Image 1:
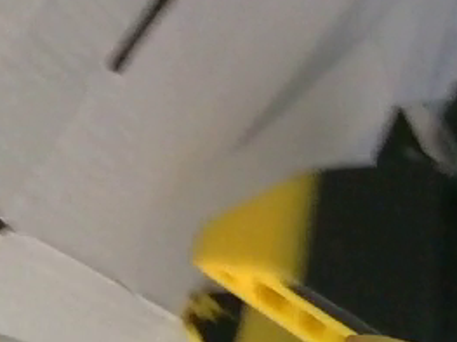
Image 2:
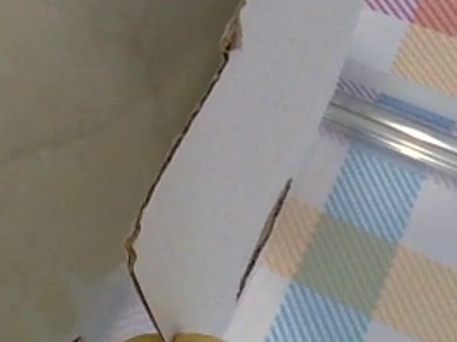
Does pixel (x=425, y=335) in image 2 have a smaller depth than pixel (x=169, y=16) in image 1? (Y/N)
N
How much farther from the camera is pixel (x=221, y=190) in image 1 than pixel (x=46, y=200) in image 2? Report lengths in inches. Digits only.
2.4
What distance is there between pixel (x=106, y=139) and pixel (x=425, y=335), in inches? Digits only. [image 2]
22.9
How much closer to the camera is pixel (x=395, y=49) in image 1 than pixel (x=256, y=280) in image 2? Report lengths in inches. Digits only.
14.9
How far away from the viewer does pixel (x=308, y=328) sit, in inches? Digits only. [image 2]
28.3
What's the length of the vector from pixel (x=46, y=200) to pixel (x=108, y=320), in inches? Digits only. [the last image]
6.3
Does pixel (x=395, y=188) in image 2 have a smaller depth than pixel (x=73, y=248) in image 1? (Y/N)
N
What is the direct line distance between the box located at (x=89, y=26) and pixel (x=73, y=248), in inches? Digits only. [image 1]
2.6
